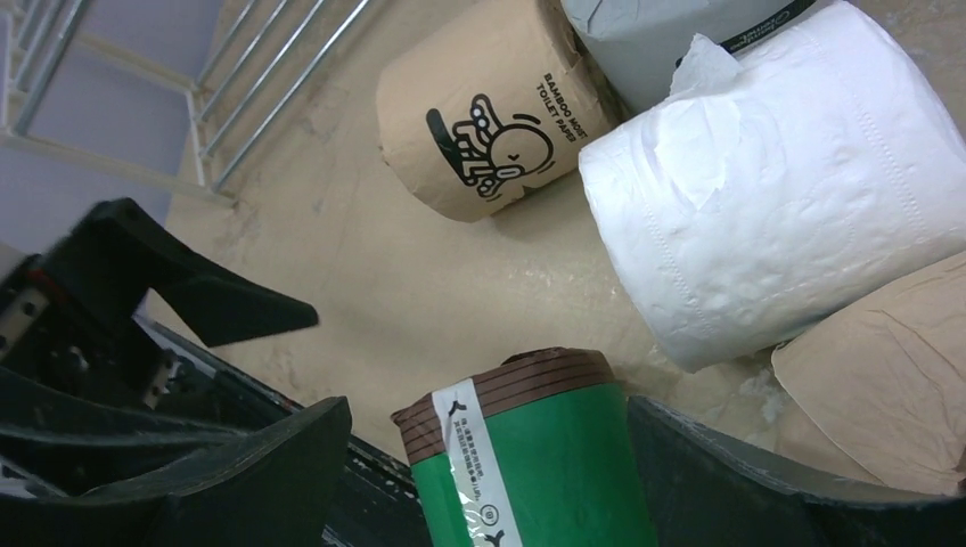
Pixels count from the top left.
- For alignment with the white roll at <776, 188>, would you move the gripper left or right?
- right
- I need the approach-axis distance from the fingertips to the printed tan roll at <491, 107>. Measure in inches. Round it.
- Approximately 6 in.
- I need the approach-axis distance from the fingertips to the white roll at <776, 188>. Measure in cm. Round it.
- Approximately 4 cm.
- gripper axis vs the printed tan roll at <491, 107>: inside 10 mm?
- no
